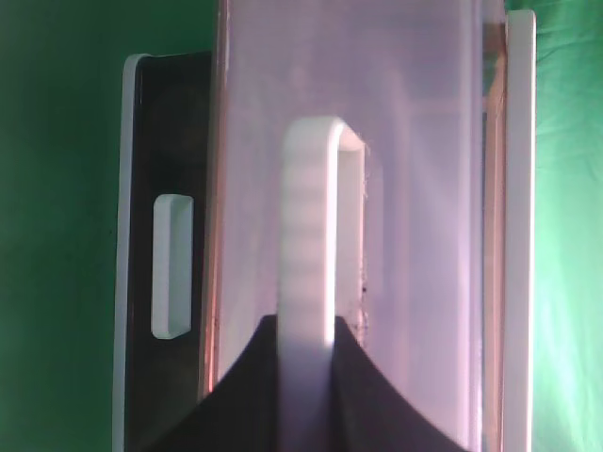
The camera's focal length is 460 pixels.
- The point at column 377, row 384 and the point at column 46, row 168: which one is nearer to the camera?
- The point at column 377, row 384, I think.
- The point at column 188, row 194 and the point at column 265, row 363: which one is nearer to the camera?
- The point at column 265, row 363, I think.
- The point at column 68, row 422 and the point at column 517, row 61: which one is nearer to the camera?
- The point at column 517, row 61, I think.
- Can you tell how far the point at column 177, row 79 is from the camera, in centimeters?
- Roughly 30.9 centimeters.
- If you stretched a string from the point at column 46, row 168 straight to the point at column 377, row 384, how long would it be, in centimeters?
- Roughly 29.3 centimeters.
